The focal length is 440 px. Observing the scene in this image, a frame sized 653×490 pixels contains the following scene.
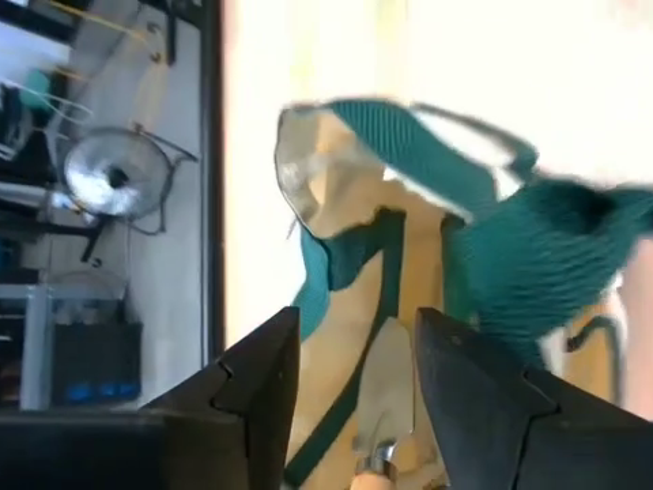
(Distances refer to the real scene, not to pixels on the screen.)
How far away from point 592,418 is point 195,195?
2.316m

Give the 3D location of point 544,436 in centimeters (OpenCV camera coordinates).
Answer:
(2.8, 2.4, 5.6)

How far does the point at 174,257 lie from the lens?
2.339 meters

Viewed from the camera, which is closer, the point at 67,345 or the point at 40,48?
the point at 67,345

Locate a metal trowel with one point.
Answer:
(382, 395)

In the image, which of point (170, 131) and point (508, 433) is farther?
point (170, 131)

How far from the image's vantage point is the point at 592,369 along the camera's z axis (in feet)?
0.684

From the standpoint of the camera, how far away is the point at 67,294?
2.660m

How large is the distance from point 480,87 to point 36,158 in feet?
13.883

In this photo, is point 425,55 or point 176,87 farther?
point 176,87

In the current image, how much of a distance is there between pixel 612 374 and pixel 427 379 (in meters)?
0.156

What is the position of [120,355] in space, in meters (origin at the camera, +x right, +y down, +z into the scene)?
(-1.157, 0.622, 2.425)

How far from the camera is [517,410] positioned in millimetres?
62

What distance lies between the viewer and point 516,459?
6.2 cm

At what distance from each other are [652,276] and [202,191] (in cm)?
39.8

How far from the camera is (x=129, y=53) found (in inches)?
124.61

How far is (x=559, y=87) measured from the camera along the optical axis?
0.761 feet

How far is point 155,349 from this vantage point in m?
2.377
